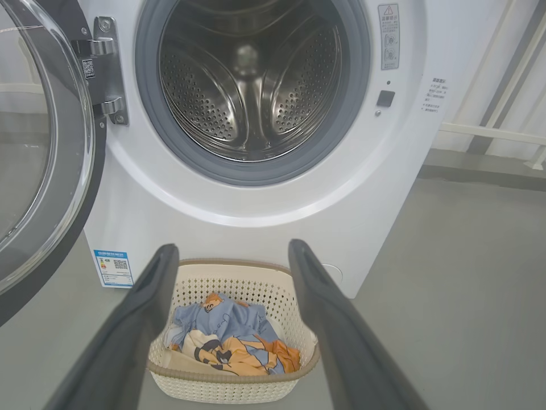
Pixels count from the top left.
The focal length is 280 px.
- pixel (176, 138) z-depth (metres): 0.418
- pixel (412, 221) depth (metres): 1.010
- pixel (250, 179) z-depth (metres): 0.476
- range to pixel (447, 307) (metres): 0.708
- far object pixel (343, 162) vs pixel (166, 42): pixel (343, 162)
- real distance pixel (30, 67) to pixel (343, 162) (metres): 0.423
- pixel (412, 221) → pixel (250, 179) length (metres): 0.740
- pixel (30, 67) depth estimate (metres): 0.237
